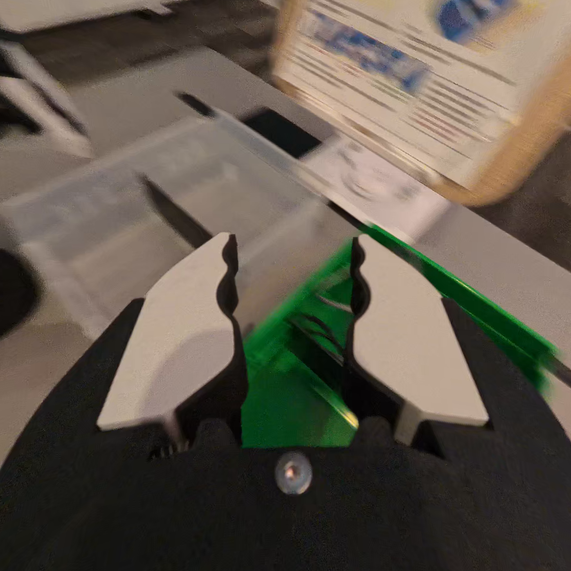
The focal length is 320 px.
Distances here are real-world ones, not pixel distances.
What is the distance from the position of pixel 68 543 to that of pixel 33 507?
0.012 metres

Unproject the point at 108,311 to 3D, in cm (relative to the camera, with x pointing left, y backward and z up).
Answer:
(20.8, -38.7, -2.6)

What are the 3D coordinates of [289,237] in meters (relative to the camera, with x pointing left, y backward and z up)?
(-0.005, -0.403, 0.066)

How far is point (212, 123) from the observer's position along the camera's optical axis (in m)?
0.433

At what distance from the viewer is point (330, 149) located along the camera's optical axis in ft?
1.819

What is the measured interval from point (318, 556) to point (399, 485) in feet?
0.050

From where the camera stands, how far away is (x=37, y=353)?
359 millimetres

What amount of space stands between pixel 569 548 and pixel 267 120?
0.658 meters

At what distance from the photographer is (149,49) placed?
209.9 centimetres

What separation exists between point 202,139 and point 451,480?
1.570 feet

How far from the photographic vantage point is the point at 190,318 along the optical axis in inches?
3.44

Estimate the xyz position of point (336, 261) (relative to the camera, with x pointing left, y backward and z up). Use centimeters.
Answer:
(-5.3, -32.1, 2.8)

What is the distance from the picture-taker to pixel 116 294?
0.397m

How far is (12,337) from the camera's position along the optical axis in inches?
14.38

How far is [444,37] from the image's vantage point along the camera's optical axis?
28.1 cm

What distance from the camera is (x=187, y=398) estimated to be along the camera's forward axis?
2.72 inches

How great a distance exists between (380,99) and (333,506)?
39.8 centimetres
